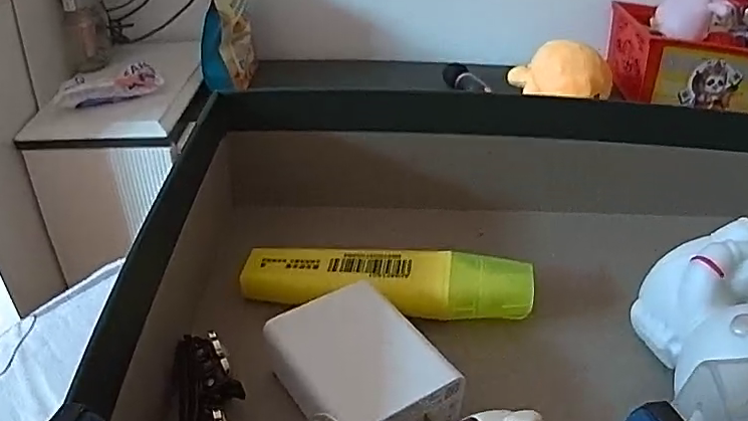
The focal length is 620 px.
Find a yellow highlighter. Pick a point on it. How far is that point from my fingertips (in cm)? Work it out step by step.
Where the fingertips would meet: pixel (359, 391), depth ≈ 13.1 cm
Yellow highlighter: pixel (390, 282), depth ≈ 20.6 cm
Ahead = object depth - fingertip depth = 20.6 - 13.1 = 7.5 cm
Right of the fingertips ≈ 1.0 cm
Down from the fingertips ≈ -1.7 cm
Straight-line distance = √(ahead² + right² + down²) = √(7.5² + 1.0² + (-1.7)²) = 7.8 cm
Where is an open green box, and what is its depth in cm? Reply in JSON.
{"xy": [214, 132], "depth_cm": 23.3}
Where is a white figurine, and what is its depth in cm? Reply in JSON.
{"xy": [716, 302], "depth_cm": 15.8}
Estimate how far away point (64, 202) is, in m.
1.015
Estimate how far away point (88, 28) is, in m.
1.083
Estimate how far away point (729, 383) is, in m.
0.114
